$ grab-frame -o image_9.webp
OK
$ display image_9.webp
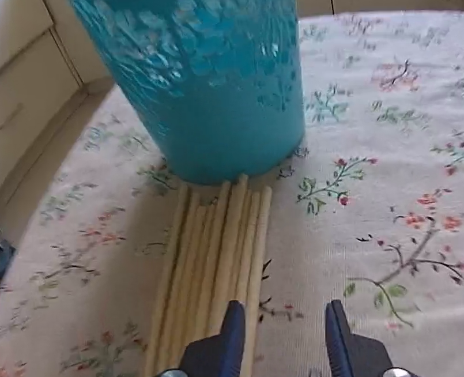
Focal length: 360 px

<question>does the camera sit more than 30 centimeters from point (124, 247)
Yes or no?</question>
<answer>No.</answer>
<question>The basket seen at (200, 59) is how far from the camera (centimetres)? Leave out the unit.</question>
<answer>15.5</answer>
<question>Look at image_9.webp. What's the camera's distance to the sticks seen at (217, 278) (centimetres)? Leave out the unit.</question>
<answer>17.1</answer>
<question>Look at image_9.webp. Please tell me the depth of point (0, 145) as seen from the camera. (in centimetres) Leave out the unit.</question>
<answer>110.8</answer>
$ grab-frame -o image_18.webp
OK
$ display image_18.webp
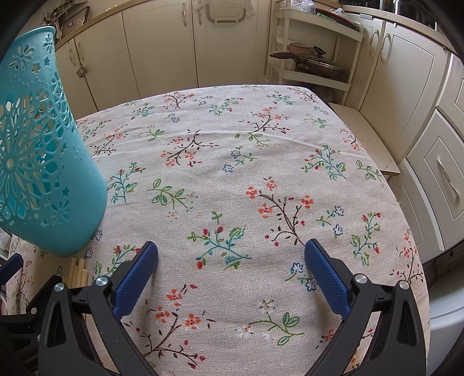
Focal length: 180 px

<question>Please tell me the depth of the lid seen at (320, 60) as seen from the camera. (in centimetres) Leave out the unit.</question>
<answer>53.1</answer>
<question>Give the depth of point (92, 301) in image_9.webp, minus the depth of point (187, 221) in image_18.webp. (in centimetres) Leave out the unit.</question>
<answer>6.1</answer>
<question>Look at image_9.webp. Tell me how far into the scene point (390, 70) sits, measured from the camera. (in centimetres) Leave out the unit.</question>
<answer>26.2</answer>
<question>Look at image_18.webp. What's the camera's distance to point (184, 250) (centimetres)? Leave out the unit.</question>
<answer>11.4</answer>
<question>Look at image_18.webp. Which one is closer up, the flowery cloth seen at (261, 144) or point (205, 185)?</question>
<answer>point (205, 185)</answer>
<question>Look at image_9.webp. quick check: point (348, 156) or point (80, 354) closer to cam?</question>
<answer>point (80, 354)</answer>
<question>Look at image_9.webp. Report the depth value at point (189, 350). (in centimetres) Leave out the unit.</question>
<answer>9.2</answer>
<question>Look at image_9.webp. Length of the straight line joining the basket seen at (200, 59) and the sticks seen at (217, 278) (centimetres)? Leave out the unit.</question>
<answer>10.4</answer>
